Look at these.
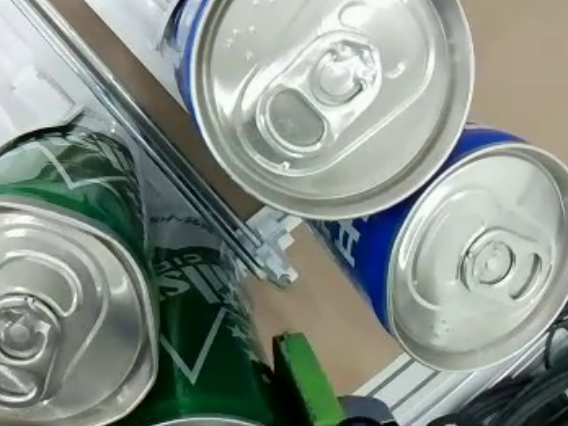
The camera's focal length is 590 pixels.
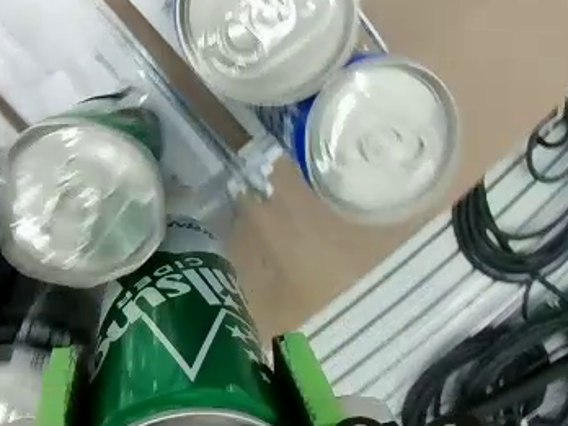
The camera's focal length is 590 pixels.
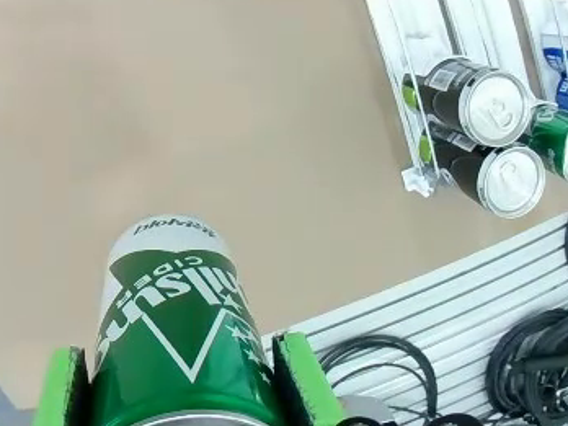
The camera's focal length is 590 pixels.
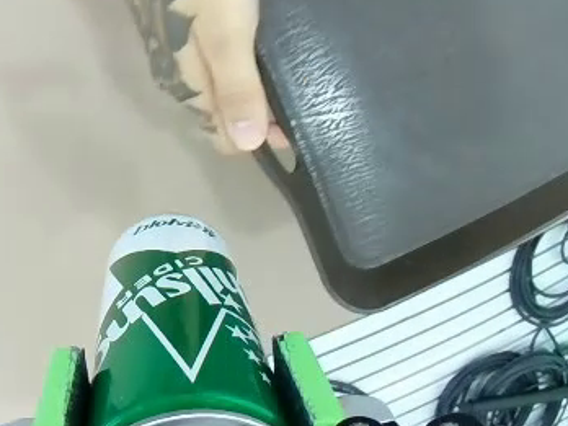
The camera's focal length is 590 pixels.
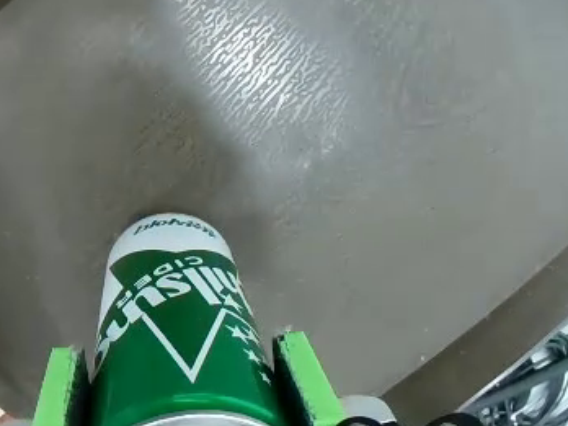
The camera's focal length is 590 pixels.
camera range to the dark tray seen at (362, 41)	0.250 meters
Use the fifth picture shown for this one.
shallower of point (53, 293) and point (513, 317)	point (53, 293)
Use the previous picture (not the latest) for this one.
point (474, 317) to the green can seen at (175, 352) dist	0.763 meters
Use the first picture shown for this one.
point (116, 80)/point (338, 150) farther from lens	point (116, 80)
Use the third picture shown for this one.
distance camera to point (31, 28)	0.466 meters
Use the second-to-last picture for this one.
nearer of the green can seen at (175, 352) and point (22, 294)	the green can seen at (175, 352)
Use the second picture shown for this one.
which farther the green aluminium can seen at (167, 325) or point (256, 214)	point (256, 214)
